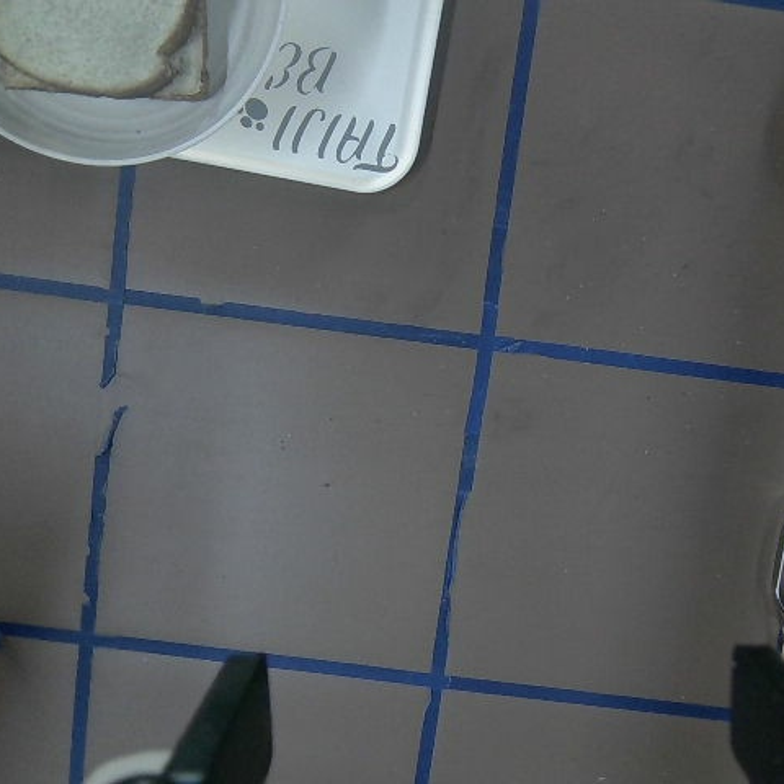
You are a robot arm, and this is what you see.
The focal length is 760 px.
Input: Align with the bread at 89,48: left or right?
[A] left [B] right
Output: A
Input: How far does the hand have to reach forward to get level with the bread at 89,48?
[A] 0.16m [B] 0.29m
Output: B
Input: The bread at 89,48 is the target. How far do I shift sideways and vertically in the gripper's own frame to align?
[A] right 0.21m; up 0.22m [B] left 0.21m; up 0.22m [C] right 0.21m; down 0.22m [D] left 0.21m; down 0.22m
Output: B
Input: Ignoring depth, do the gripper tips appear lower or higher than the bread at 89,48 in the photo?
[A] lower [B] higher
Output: A
